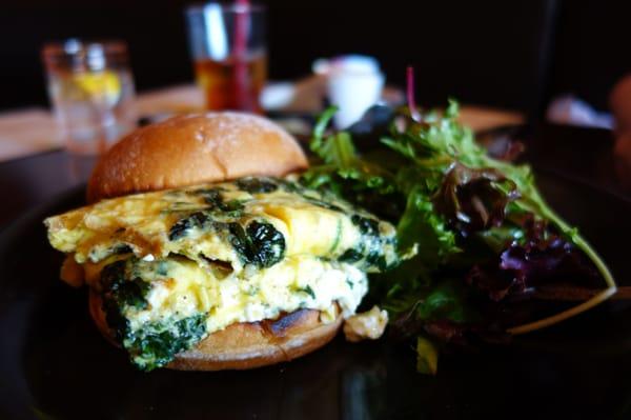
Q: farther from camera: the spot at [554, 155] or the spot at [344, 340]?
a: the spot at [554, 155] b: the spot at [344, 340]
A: a
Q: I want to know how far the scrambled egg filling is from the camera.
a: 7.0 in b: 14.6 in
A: b
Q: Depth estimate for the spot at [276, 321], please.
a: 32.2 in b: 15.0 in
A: b
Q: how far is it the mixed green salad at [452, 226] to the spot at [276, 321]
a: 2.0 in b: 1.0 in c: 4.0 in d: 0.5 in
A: c
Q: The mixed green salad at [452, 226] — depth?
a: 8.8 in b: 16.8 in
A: b
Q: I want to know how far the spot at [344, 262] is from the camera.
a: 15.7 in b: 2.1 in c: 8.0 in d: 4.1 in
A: a
